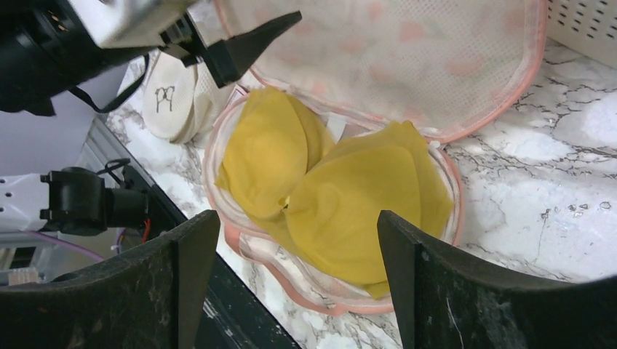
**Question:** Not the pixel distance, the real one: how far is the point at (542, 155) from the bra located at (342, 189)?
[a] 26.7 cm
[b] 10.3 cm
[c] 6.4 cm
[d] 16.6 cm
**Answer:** d

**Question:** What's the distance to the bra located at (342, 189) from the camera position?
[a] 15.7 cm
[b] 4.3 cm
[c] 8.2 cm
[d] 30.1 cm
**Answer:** d

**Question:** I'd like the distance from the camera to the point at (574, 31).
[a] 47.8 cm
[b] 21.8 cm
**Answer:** b

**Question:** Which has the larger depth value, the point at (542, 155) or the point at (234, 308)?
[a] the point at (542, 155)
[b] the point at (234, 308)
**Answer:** b

